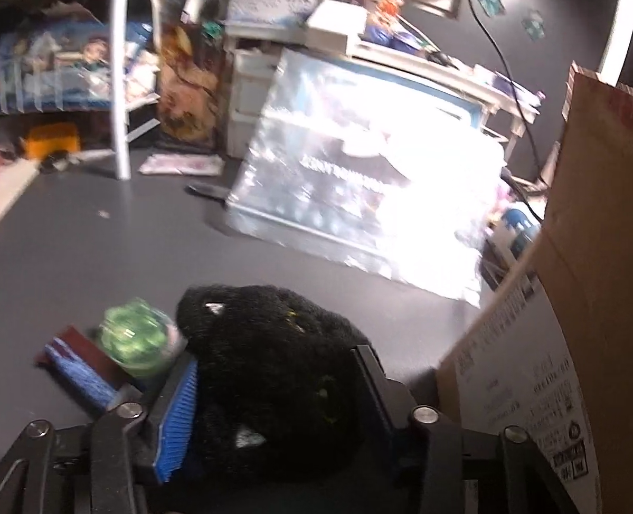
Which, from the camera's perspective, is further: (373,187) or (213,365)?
(373,187)

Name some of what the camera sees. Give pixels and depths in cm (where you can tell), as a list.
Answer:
- case [134,336]: 15.4 cm
- black plush toy [268,373]: 10.3 cm
- cardboard box [601,308]

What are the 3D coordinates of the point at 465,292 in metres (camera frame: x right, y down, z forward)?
(0.126, 0.028, 0.252)

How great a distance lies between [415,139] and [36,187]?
383mm

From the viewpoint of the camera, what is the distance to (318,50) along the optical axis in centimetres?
25.3

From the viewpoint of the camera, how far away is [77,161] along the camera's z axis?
11.59 inches

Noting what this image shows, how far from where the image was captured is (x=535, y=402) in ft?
0.309

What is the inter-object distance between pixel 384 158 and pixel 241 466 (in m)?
0.245

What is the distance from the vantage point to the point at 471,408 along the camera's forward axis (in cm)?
13.5

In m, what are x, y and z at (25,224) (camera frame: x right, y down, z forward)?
(-0.255, -0.033, 0.201)

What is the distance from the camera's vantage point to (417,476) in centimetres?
6.3

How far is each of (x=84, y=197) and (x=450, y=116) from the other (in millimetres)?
363

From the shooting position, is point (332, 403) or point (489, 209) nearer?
point (332, 403)

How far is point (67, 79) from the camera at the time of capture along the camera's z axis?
0.733 ft

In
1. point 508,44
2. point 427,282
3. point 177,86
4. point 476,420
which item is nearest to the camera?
point 476,420

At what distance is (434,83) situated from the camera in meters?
0.271

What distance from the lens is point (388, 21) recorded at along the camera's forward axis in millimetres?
284

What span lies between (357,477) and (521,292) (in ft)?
0.371
